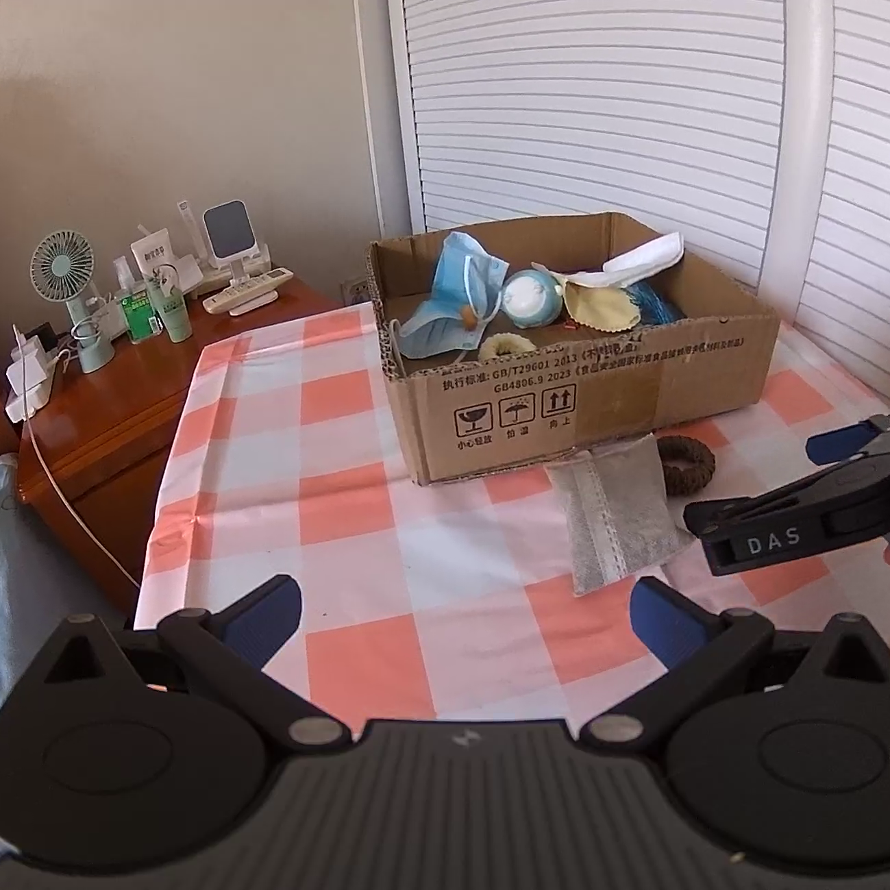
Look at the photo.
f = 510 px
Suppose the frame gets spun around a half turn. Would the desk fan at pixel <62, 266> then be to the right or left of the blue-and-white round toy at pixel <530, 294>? right
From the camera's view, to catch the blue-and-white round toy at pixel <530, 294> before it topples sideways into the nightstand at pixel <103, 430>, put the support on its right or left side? left
